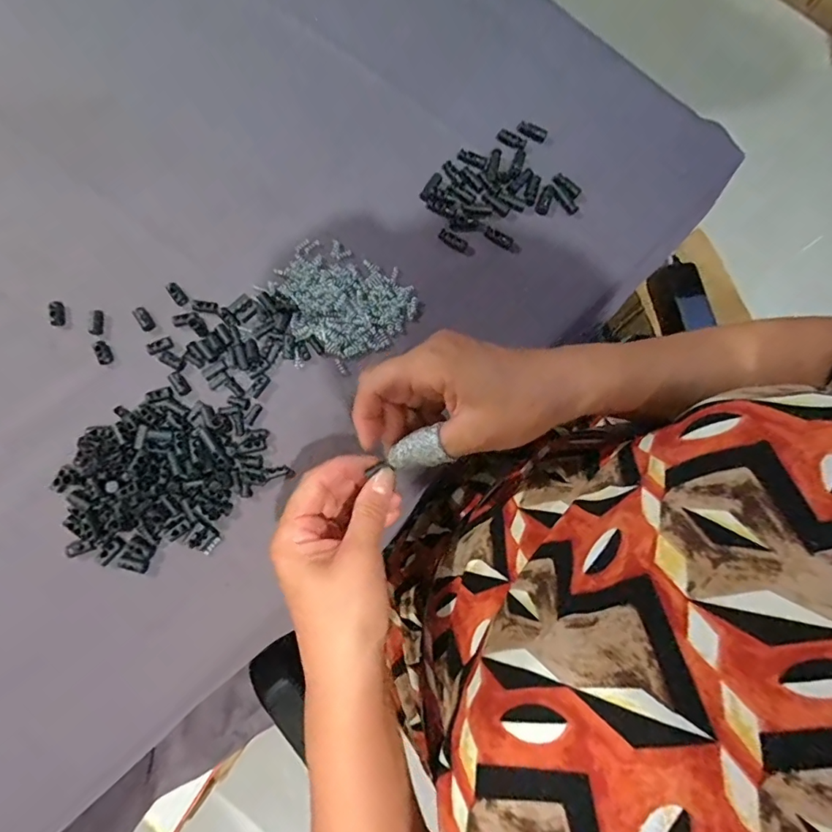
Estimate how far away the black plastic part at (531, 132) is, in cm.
41.6
